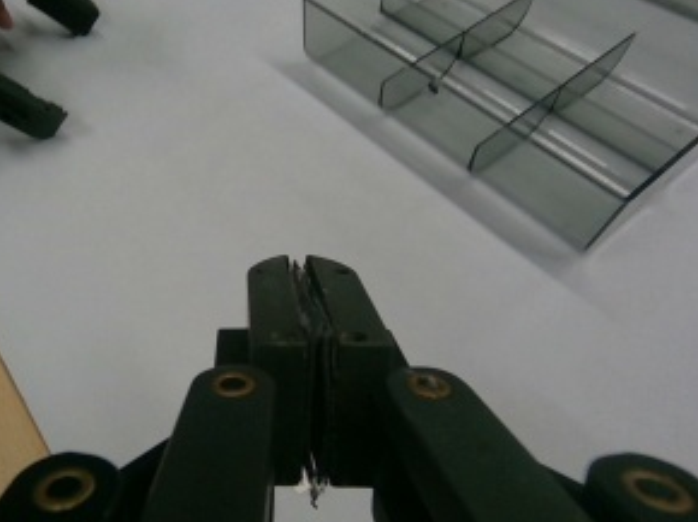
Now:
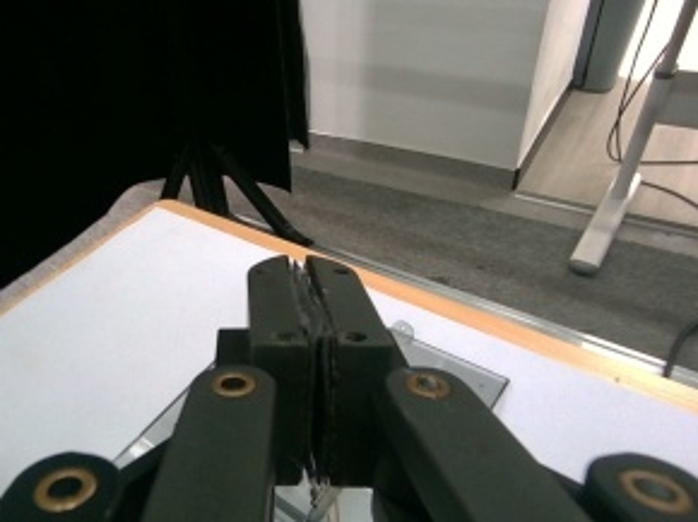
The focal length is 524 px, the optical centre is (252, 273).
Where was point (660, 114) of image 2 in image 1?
out of view
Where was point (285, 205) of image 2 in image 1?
out of view
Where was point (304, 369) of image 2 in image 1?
on the gripper
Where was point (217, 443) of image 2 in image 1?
on the gripper
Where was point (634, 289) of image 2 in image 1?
out of view
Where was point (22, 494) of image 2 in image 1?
on the gripper
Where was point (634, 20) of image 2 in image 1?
out of view
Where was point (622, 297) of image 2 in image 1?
out of view
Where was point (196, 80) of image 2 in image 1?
out of view
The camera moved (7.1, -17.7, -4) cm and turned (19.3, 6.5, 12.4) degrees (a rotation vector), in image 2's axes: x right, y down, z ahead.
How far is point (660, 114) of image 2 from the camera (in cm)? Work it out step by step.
Same point in image 1: out of view, so can't triangulate
Depth ≈ 136.3 cm
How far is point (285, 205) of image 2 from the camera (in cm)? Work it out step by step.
Same point in image 1: out of view, so can't triangulate
Depth ≈ 182.9 cm
